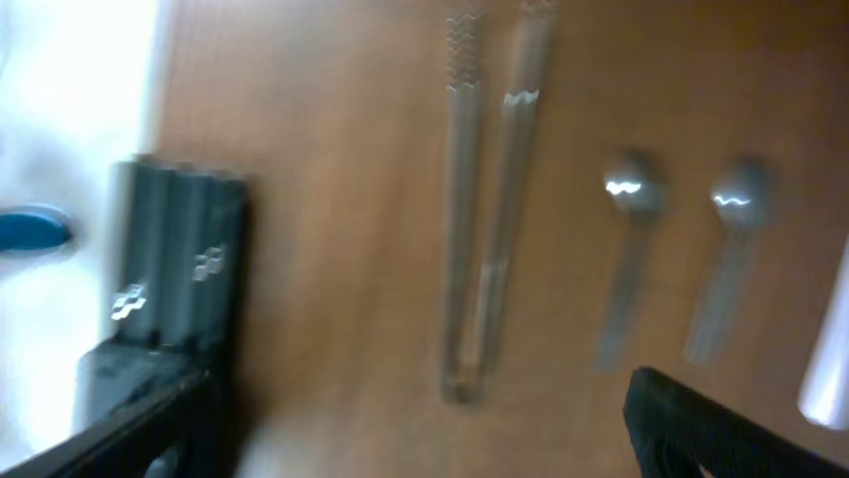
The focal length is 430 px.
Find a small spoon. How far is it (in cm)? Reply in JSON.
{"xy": [740, 190], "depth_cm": 25.8}
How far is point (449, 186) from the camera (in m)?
0.250
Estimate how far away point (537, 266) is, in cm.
25.9
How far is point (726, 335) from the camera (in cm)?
27.0
